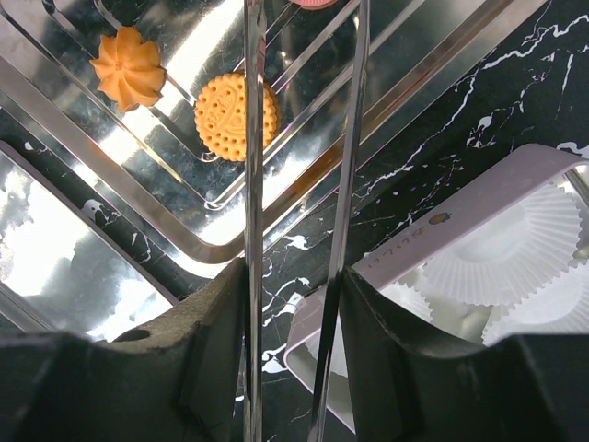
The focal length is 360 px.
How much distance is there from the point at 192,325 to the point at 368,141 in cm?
15.3

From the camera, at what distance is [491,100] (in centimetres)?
19.7

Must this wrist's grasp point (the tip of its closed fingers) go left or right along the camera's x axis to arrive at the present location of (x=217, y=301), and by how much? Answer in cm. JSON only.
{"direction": "left", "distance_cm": 2.0}

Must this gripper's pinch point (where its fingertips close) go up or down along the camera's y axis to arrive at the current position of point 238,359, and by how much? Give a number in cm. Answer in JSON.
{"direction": "down", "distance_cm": 2.4}

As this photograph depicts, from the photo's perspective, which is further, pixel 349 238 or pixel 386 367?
pixel 349 238

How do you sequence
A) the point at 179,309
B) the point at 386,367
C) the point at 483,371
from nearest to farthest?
1. the point at 483,371
2. the point at 386,367
3. the point at 179,309

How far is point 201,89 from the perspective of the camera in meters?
0.212

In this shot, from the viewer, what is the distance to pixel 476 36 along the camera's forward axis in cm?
17.8

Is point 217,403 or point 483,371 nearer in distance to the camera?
point 483,371

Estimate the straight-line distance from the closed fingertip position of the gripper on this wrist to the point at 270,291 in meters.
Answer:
0.114

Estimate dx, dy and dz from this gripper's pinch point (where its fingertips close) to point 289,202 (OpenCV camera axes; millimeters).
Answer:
(-4, -34, 76)

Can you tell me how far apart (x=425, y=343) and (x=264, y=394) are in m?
0.259

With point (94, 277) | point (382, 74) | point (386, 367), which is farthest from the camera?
point (94, 277)

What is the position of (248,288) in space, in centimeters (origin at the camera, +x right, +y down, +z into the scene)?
(-1.8, 2.4, 13.3)

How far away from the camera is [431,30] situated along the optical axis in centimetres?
18.7

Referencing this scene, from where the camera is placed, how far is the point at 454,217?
0.192m

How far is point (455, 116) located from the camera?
0.202 meters

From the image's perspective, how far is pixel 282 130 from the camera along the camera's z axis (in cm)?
21.5

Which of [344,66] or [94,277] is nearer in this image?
[344,66]

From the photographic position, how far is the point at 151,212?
0.791 ft

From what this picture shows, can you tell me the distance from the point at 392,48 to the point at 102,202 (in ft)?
0.690

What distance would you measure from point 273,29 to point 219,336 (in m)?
0.173

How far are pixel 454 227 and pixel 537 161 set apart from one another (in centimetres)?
5.1

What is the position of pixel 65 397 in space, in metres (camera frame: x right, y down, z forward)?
(-0.023, 0.017, 0.036)

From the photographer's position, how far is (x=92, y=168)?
231mm

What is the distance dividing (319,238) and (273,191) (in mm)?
43

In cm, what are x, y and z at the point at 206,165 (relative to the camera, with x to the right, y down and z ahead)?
(-5.8, -3.8, 22.9)
